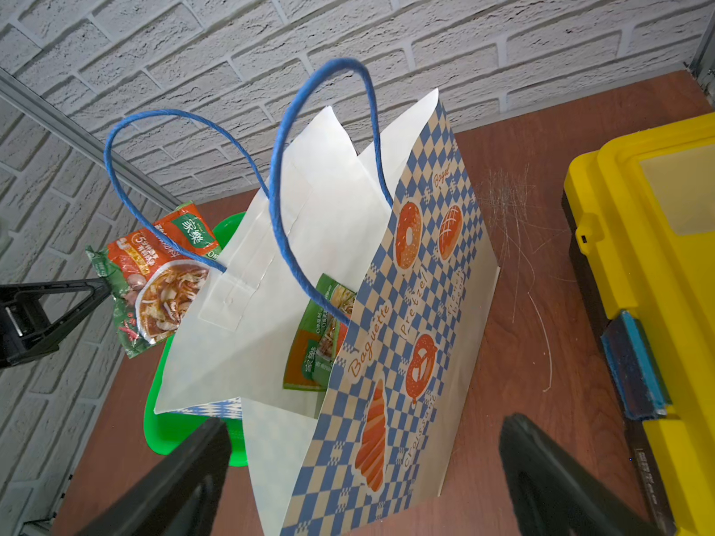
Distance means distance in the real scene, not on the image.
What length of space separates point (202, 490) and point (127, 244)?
31.4 centimetres

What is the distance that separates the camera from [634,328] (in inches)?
8.12

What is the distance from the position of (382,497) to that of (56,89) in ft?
3.05

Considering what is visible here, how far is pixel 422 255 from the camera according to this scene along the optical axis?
235 mm

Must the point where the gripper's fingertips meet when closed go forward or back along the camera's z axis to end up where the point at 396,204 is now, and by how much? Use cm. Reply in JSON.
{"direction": "forward", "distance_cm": 10.1}

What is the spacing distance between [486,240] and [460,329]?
4.30 inches

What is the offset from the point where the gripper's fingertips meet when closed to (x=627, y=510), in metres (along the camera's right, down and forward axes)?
(0.046, -0.007, -0.041)

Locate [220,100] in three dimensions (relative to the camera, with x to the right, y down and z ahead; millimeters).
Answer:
(-277, -317, 618)

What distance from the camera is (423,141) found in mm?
210

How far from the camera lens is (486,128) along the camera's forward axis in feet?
1.75

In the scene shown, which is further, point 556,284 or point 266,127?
point 266,127

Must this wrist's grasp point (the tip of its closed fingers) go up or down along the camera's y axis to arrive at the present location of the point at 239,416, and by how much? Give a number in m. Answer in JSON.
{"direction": "down", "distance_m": 0.057}

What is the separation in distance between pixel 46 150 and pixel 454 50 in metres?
0.89

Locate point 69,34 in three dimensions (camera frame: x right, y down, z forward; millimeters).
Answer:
(-511, -388, 549)

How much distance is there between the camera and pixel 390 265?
197 millimetres

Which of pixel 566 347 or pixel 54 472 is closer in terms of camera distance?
pixel 566 347

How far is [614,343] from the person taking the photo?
0.757 feet

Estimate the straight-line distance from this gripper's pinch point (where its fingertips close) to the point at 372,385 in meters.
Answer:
0.10

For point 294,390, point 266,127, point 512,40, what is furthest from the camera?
point 266,127

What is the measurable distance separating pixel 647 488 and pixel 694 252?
0.19m

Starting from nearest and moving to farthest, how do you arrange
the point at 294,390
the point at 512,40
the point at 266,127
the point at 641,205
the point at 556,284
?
the point at 641,205, the point at 294,390, the point at 556,284, the point at 512,40, the point at 266,127

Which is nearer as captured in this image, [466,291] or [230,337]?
[230,337]

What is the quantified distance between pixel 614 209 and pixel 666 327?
8.9 centimetres

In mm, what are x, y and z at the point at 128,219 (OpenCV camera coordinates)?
(-611, -120, 829)

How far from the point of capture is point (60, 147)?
28.42 inches

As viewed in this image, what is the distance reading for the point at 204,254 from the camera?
312mm

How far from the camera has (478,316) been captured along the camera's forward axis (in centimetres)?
36.1
